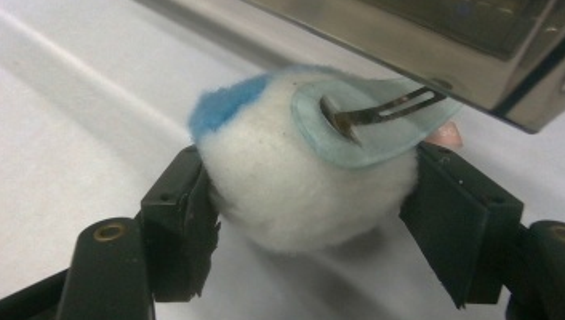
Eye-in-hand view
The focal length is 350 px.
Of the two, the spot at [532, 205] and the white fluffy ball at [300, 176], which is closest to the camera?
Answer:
The white fluffy ball at [300, 176] is closest.
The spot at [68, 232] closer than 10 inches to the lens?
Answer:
yes
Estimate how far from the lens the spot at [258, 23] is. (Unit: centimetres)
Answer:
I'd say 16.4 centimetres.
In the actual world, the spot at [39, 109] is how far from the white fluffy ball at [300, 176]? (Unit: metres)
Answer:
Looks like 0.138 metres.
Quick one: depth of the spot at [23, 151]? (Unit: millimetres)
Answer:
Estimated at 142 millimetres.
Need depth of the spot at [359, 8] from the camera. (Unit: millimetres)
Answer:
61 millimetres from the camera.
